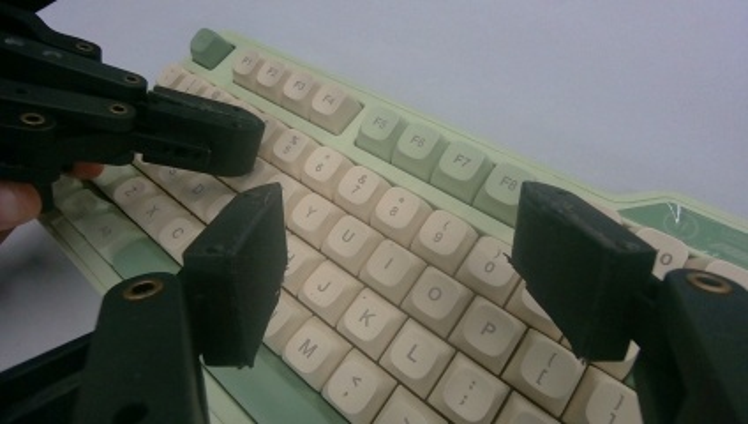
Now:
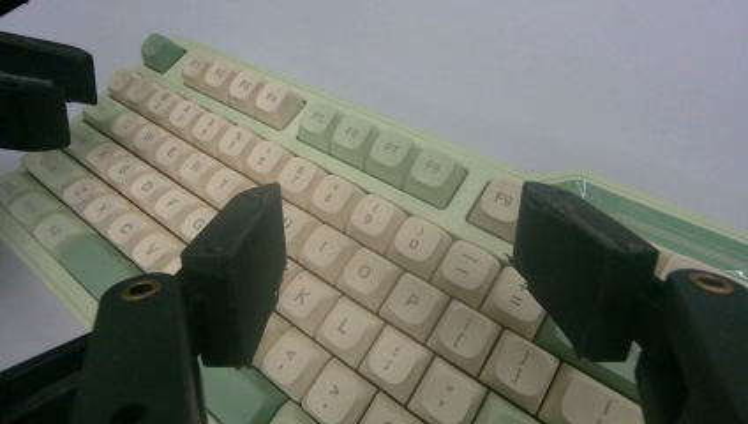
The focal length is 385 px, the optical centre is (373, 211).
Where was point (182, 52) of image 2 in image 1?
[231, 48]
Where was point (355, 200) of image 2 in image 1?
[422, 215]
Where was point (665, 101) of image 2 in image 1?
out of view
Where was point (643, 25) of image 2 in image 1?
[726, 29]
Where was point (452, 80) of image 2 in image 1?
[512, 85]
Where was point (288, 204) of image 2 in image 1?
[348, 215]
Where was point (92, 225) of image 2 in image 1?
[143, 228]
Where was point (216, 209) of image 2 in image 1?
hidden
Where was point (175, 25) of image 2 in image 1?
[218, 19]
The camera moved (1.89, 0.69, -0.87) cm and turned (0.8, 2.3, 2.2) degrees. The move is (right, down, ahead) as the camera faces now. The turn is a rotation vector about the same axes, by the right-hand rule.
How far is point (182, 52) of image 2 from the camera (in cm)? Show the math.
Match in image 1: (231, 48)
Lens distortion: small
With the camera's turn undone = (231, 48) rotated by (-0.8, -2.3, -2.2) degrees = (208, 58)
Shift in x = 208 - 182 = 26 px
Pixels from centre = 208 - 373 = -165 px
Depth = (focal length * move right - pixels from centre * move ahead) / shift = (385 * 1.89 - (-165) * (-0.87)) / 26 = (727.65 - 143.55) / 26 = 584.1 / 26 = 22.5 cm
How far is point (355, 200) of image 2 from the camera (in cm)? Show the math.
Match in image 1: (422, 215)
Lens distortion: small
With the camera's turn undone = (422, 215) rotated by (-0.8, -2.3, -2.2) degrees = (407, 219)
Shift in x = 407 - 355 = 52 px
Pixels from centre = 407 - 373 = 34 px
Depth = (focal length * move right - pixels from centre * move ahead) / shift = (385 * 1.89 - 34 * (-0.87)) / 52 = (727.65 - (-29.58)) / 52 = 757.23 / 52 = 14.6 cm
